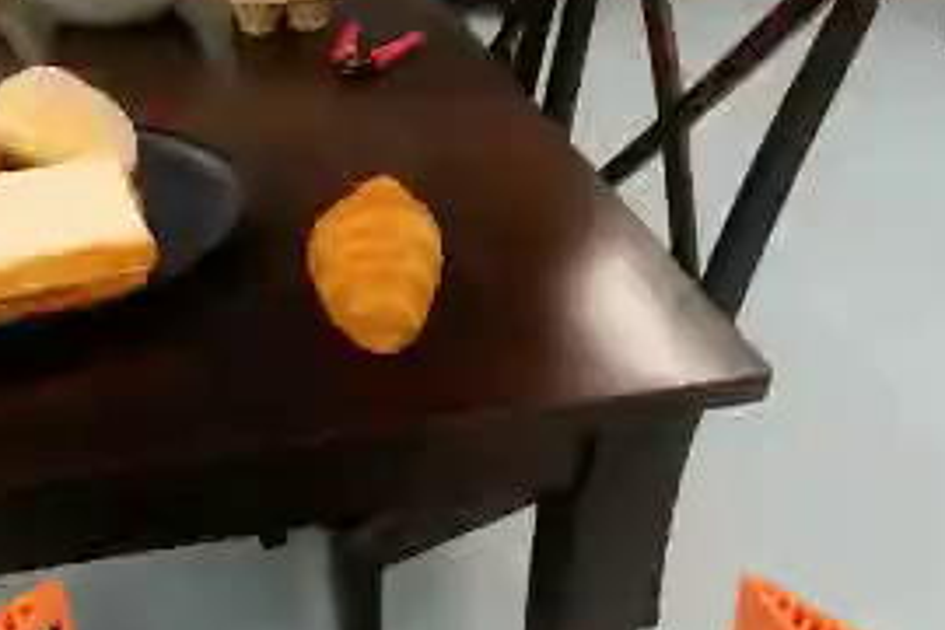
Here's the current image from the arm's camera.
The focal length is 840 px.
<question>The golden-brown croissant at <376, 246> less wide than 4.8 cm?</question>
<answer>No</answer>
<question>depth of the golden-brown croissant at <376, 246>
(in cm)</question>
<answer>From the lens, the golden-brown croissant at <376, 246> is about 40.9 cm away.</answer>
